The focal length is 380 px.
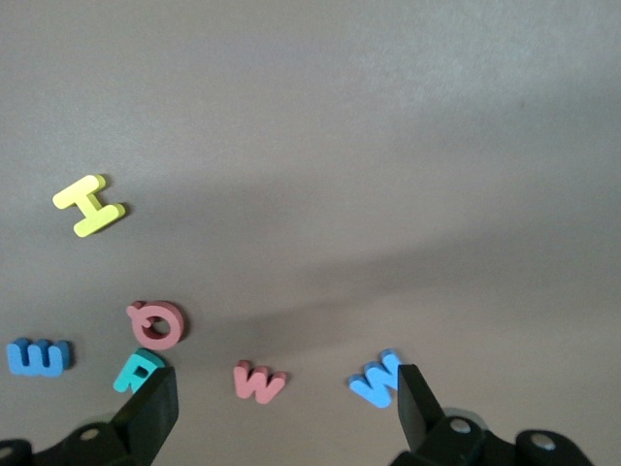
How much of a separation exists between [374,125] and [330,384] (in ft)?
0.582

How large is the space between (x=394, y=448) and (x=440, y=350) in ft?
0.283

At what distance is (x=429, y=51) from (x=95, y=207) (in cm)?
21.6

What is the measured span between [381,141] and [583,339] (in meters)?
0.195

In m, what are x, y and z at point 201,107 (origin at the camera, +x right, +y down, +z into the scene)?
(-0.065, -0.074, 0.218)

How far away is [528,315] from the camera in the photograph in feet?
0.819

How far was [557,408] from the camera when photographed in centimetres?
26.8

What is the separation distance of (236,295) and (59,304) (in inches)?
4.74

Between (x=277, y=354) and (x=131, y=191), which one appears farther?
(x=277, y=354)

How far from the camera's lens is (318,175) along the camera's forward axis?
0.746 ft

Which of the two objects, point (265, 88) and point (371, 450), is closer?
point (265, 88)

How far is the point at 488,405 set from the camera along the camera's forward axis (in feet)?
0.880

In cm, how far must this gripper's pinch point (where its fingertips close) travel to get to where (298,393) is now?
11.6

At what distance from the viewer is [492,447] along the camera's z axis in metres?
0.101

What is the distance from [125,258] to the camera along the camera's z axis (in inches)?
9.54

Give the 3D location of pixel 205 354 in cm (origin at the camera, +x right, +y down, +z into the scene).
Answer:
(-7.5, 8.3, 26.0)

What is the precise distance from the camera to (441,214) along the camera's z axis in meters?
0.233

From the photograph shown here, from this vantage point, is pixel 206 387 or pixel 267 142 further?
pixel 206 387

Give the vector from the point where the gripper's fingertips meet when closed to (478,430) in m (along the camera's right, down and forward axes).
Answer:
(0.056, -0.006, -0.062)

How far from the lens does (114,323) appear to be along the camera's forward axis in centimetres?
25.4

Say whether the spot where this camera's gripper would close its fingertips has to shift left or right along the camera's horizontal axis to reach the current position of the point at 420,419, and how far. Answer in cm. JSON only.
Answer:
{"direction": "right", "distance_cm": 4.4}

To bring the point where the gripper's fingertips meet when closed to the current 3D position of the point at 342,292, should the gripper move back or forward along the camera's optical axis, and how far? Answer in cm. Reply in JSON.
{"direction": "forward", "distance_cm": 8.3}

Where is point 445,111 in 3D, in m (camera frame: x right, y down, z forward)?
(0.077, -0.072, 0.218)

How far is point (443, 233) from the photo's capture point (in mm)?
236

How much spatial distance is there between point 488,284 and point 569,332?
0.069 metres
